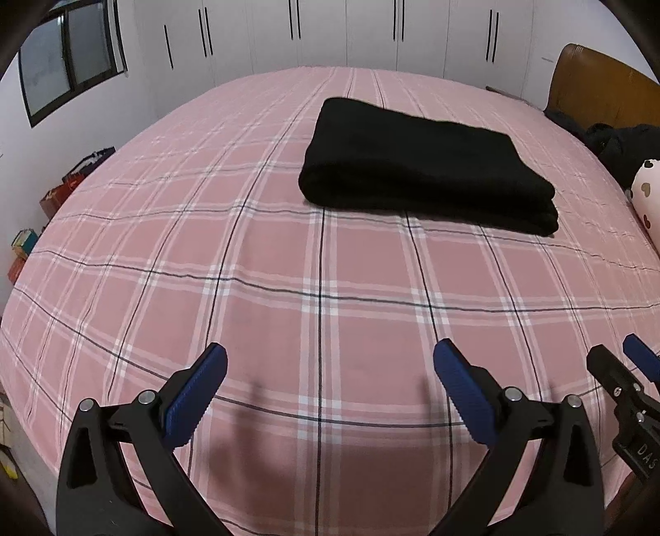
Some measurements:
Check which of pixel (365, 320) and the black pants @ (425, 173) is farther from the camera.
black pants @ (425, 173)
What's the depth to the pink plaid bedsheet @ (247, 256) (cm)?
21.8
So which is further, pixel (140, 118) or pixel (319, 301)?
pixel (140, 118)
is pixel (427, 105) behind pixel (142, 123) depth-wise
no
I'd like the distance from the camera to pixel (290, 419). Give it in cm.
13.6
